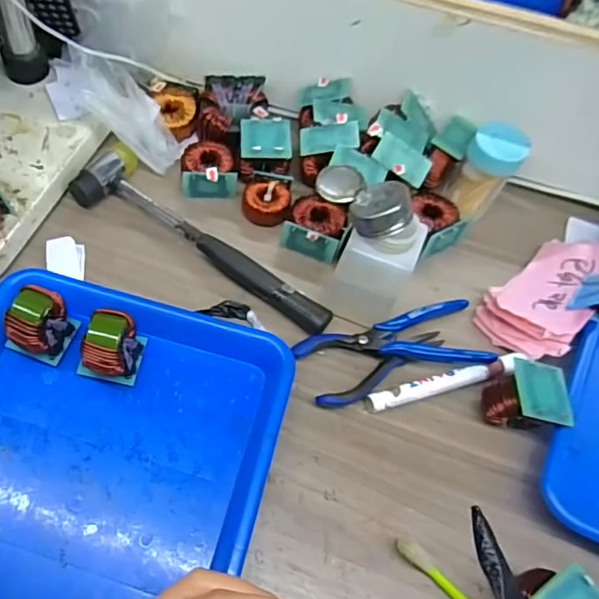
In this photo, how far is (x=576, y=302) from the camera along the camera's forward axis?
0.485m

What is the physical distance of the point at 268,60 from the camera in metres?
0.567

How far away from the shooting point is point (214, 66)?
1.868 feet

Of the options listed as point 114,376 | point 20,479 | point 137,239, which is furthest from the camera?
point 137,239

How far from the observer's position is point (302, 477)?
38.5cm

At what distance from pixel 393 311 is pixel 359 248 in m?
0.081

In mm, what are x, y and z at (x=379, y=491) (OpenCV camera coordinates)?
(58, 144, 390)

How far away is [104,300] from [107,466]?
0.138 m

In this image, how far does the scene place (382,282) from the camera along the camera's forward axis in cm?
42.2

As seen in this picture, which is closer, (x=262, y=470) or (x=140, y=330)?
(x=262, y=470)

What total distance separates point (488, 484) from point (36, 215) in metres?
0.437

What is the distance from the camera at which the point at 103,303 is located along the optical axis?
1.366ft

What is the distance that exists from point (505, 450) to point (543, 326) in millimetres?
106

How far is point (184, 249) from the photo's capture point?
47.8 centimetres

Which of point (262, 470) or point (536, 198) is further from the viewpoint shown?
point (536, 198)

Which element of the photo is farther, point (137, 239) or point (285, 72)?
point (285, 72)

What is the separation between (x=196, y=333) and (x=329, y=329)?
11.4 centimetres

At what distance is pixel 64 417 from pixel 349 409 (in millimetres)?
226

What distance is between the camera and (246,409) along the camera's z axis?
40.2 cm

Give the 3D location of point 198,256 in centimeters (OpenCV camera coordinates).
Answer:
(-9.3, -3.6, 47.8)

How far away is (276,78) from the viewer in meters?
0.575

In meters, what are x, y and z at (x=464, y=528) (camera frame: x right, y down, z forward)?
(0.117, 0.168, 0.386)

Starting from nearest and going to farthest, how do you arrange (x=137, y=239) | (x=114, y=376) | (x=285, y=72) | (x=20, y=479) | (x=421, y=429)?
(x=20, y=479) → (x=114, y=376) → (x=421, y=429) → (x=137, y=239) → (x=285, y=72)
